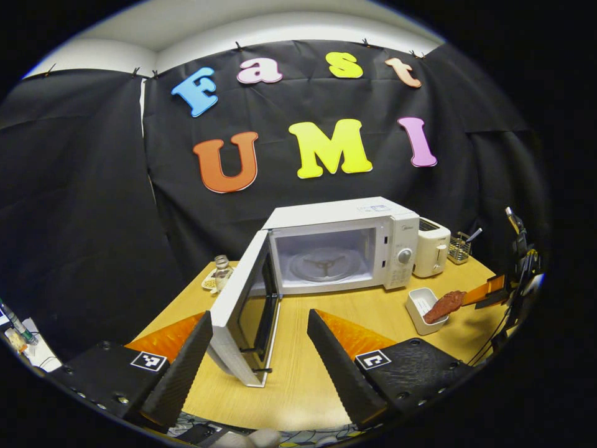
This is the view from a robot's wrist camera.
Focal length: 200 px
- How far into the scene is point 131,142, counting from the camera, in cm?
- roughly 56.6 centimeters
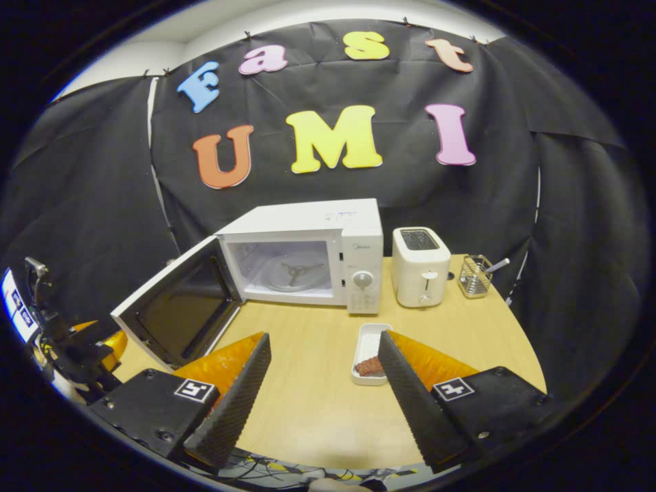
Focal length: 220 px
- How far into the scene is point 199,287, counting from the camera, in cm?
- roughly 43.5 centimeters
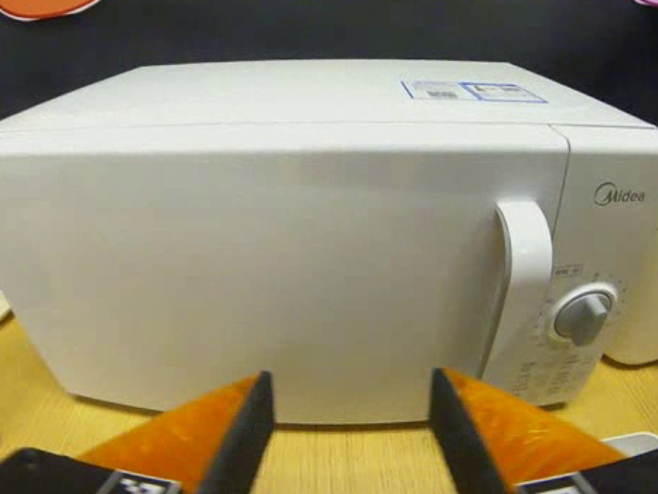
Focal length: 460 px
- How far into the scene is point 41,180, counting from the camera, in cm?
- roughly 18.6 centimeters
